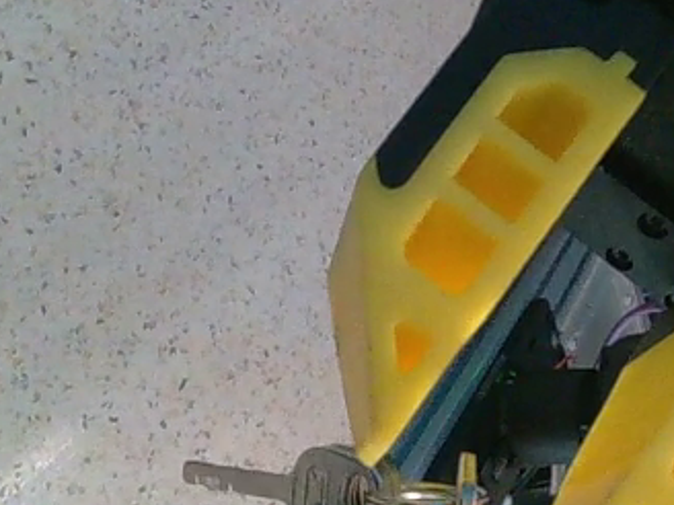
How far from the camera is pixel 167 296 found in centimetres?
32.9

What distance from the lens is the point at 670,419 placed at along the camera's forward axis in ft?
0.334

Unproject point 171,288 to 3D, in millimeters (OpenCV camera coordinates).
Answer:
(-65, 15, 331)

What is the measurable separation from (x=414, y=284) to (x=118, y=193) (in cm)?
22.8

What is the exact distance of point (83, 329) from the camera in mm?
299

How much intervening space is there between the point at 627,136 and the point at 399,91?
339mm

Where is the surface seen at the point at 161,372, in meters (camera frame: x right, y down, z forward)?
(-0.067, 0.047, 0.323)

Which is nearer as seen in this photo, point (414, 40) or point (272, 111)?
point (272, 111)

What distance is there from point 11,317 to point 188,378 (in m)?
0.078

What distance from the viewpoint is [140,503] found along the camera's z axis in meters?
0.310

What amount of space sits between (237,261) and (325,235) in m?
0.063

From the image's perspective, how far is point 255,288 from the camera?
36.8cm

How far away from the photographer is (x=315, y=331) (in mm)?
397

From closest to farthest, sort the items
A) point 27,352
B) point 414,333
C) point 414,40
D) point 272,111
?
point 414,333
point 27,352
point 272,111
point 414,40

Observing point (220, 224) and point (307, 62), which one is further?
point (307, 62)

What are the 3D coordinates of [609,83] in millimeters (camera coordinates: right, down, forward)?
(39, -24, 111)

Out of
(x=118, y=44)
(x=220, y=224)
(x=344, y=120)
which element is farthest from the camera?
(x=344, y=120)

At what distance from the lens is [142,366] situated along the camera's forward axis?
0.316m

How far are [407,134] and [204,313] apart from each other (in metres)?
0.244

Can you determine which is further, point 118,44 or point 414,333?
point 118,44

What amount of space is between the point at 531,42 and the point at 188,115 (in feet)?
0.820

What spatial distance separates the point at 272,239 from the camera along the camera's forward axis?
37.8cm

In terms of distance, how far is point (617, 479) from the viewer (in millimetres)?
104
